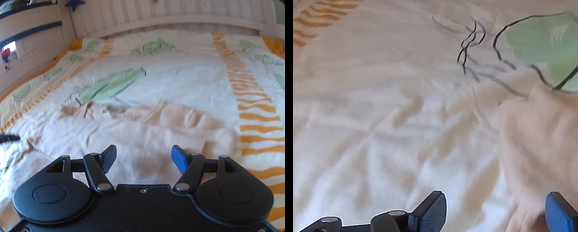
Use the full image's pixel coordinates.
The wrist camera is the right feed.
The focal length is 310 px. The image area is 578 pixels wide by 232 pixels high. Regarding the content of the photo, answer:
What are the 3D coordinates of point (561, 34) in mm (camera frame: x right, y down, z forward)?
(195, -132, 446)

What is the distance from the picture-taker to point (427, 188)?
0.709 ft

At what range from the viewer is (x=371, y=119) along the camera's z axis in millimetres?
279

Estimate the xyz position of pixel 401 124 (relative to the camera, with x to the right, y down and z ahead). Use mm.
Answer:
(-30, 7, 272)

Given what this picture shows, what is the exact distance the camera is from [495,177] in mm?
224

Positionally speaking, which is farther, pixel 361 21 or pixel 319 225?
pixel 361 21

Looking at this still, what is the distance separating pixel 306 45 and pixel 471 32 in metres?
0.248

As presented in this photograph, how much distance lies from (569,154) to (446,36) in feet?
0.865

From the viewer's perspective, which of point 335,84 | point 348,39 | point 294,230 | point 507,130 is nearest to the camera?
point 294,230

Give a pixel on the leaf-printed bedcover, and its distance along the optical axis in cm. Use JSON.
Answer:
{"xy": [376, 109], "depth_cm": 29.2}

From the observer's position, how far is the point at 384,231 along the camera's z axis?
0.298ft

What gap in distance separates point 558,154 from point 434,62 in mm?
194

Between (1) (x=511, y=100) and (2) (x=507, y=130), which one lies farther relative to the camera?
(1) (x=511, y=100)

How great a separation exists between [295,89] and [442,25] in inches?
9.45

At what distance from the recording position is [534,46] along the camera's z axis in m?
0.415

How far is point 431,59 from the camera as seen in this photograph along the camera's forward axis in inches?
14.65

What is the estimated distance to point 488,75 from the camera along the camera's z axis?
13.44 inches

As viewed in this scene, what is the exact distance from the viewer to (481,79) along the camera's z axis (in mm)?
326
